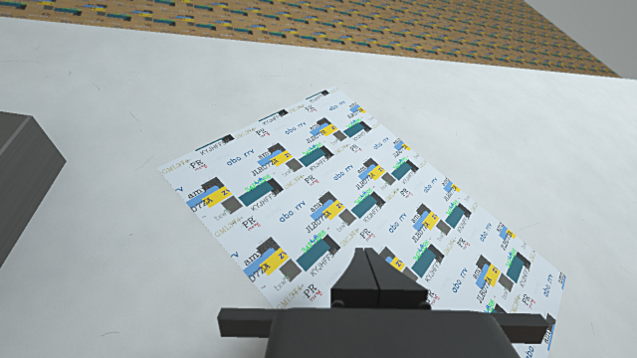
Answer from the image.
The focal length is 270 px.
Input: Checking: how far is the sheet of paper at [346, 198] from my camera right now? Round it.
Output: 24cm
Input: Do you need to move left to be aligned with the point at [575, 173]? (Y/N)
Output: N
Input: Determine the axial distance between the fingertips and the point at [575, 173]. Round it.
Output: 21cm
